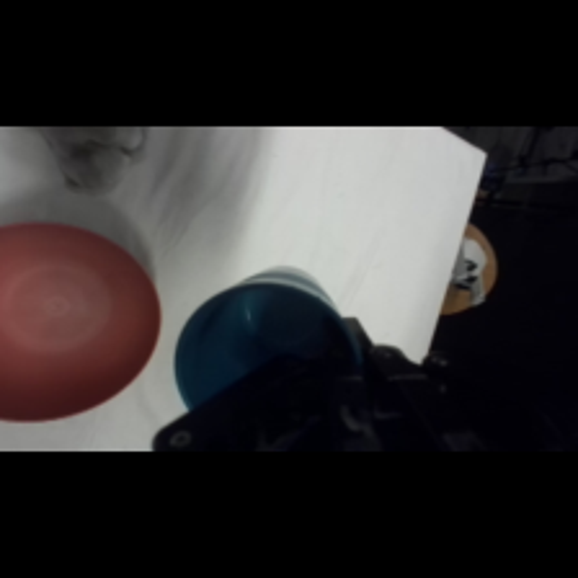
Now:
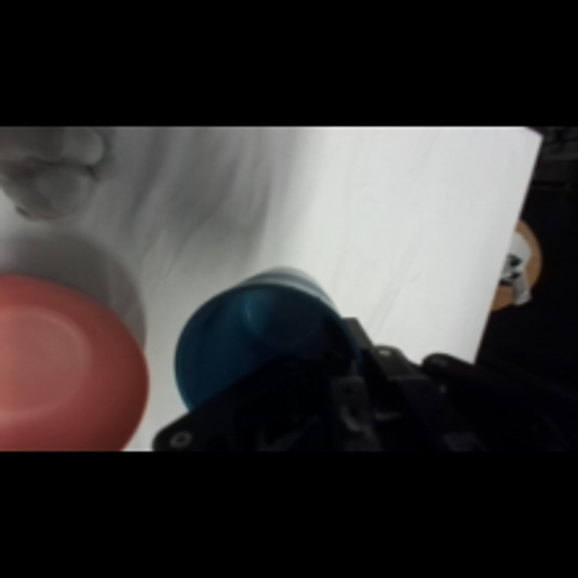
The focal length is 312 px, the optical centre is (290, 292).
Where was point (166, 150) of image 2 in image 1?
[181, 145]
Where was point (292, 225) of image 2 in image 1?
[278, 213]
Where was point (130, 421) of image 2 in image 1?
[144, 357]
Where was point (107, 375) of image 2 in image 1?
[123, 324]
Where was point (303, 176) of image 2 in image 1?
[287, 174]
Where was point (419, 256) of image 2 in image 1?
[382, 248]
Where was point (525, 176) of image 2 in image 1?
[471, 188]
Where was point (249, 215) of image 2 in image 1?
[243, 202]
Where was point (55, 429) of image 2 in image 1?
[77, 367]
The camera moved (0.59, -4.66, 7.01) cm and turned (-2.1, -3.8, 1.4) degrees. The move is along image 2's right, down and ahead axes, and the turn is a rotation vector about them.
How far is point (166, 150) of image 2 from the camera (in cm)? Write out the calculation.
In image 1: (181, 145)
Lens distortion: small
With the camera's turn undone = (181, 145) rotated by (2.1, 3.8, -1.4) degrees = (198, 137)
Parallax in x = 198 - 166 = 32 px
Pixels from centre = 198 - 290 = -92 px
Depth = (focal length * move right - pixels from centre * move ahead) / parallax = (312 * 0.59 - (-92) * 7.01) / 32 = (184.08 - (-644.92)) / 32 = 829 / 32 = 25.9 cm
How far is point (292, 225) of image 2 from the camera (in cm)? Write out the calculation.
In image 1: (278, 213)
Lens distortion: small
With the camera's turn undone = (278, 213) rotated by (2.1, 3.8, -1.4) degrees = (297, 201)
Parallax in y = 201 - 225 = -24 px
Pixels from centre = 201 - 292 = -91 px
Depth = (focal length * move down - pixels from centre * move ahead) / parallax = (312 * (-4.66) - (-91) * 7.01) / (-24) = (-1453.92 - (-637.91)) / (-24) = -816.01 / (-24) = 34.0 cm
